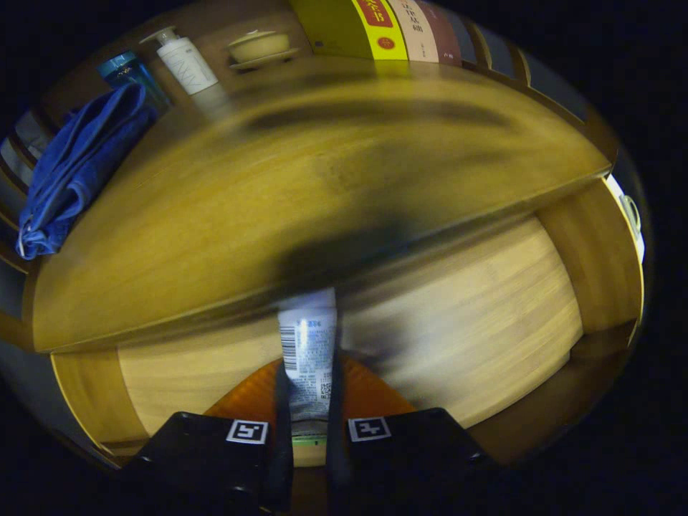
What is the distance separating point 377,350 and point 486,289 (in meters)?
0.092

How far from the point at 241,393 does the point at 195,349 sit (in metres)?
0.088

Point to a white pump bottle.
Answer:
[188, 62]

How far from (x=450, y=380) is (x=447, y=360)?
0.77 inches

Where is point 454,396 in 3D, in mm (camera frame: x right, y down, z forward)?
(87, 114, 130)

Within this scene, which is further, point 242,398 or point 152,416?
point 152,416

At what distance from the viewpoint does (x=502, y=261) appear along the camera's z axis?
14.8cm

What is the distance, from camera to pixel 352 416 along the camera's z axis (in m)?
0.075

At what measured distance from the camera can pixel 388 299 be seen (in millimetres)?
150

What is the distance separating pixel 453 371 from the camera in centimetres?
13.6

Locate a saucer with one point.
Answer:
(264,64)

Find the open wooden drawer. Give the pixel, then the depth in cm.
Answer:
[475, 337], 14.1 cm

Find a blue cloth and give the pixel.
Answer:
(75,168)

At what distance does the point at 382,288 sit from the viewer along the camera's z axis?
0.150 metres

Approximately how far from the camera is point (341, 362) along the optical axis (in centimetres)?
12.5

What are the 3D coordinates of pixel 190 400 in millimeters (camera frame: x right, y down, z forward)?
(-127, 142, 134)

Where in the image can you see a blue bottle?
(128, 72)

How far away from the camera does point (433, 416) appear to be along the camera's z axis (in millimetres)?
66

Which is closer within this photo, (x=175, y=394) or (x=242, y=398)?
(x=242, y=398)

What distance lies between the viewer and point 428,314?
0.146 m

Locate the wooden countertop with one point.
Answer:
(275,193)

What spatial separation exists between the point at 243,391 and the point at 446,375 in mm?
133
